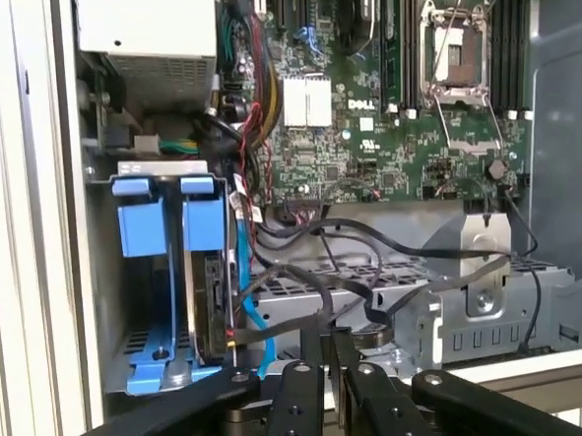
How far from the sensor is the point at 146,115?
1.025 feet

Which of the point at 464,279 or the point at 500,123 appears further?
the point at 500,123

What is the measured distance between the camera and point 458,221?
32.2 cm

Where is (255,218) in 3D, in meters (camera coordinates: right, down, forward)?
(-0.028, 0.000, 0.308)

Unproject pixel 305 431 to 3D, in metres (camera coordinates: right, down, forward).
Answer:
(0.003, 0.045, 0.081)

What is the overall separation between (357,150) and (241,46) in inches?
5.45

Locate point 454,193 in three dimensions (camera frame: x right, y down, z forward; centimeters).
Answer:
(16.8, -2.5, 40.0)

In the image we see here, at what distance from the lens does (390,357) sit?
282 mm

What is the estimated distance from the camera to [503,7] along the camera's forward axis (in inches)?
15.59

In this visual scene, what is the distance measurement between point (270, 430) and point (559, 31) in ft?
1.54

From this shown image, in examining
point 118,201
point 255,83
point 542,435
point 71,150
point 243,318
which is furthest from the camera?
point 255,83

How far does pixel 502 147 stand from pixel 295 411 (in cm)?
41.2

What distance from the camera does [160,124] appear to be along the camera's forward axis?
32.4 centimetres

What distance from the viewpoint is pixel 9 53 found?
312 mm

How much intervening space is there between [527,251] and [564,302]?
87 mm

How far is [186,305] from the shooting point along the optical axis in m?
0.22

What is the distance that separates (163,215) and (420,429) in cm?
16.6

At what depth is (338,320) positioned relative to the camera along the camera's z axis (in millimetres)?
292

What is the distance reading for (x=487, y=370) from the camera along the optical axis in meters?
0.25

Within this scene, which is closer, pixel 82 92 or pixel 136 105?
pixel 82 92

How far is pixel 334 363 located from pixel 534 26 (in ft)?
1.46

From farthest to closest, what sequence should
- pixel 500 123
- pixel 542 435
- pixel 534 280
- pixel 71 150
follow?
pixel 500 123, pixel 534 280, pixel 71 150, pixel 542 435

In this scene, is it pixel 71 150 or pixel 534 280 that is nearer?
pixel 71 150
